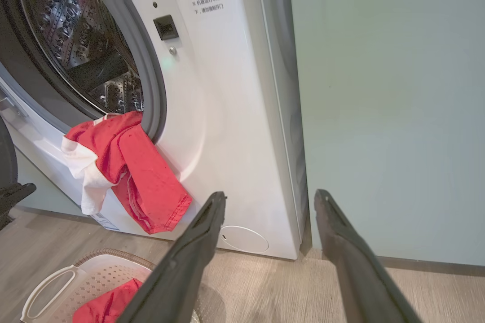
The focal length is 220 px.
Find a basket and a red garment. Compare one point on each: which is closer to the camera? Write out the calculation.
Basket: pixel (109, 266), depth ≈ 45.1 cm
Red garment: pixel (113, 157), depth ≈ 36.3 cm
Depths: 36.3 < 45.1
Answer: red garment
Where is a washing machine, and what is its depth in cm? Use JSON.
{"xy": [187, 61], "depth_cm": 24.6}
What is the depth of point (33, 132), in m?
0.426
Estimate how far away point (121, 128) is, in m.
0.379
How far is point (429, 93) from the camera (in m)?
0.201
